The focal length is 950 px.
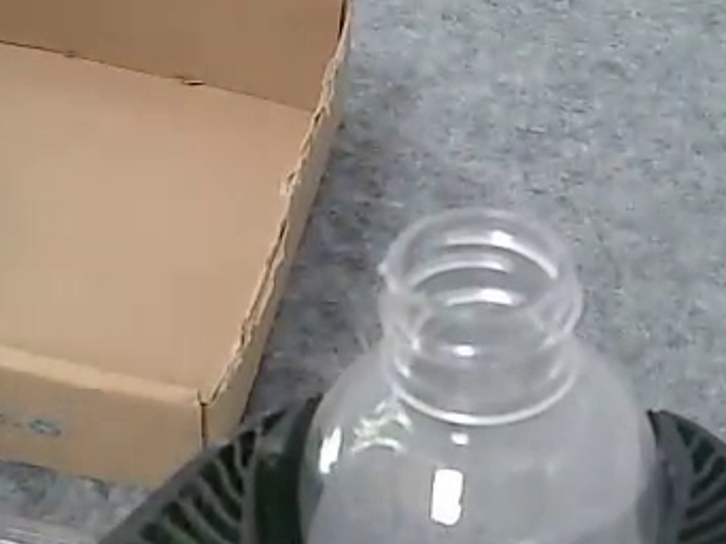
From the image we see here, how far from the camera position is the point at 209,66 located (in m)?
0.383

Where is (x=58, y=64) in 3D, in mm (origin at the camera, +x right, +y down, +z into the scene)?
(-120, -82, 392)

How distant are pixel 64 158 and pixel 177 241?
0.058 meters

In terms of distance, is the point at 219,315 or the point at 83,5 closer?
the point at 219,315

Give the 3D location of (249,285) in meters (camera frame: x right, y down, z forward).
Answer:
(-0.038, 0.005, 0.332)

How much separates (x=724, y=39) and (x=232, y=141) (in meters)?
0.223

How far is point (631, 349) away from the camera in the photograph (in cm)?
31.7

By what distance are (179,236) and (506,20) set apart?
0.575 ft

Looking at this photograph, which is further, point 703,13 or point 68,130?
point 703,13

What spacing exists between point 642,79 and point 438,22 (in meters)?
0.091

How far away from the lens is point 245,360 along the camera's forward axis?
27.6 cm

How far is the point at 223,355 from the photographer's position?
315mm

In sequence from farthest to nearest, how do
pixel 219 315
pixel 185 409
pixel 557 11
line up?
1. pixel 557 11
2. pixel 219 315
3. pixel 185 409

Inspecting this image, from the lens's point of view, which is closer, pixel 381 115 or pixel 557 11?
pixel 381 115

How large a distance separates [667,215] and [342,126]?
0.424 ft

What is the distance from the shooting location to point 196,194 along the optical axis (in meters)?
0.357

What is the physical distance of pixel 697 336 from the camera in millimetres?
322

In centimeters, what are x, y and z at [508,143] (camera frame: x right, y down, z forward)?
(5.7, -5.0, 36.9)

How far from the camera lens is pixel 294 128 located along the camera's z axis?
0.378 metres

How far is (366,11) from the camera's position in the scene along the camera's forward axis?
414mm

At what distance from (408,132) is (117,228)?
113mm

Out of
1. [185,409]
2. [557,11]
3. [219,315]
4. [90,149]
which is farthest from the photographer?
[557,11]

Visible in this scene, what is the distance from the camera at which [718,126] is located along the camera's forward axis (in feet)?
1.254
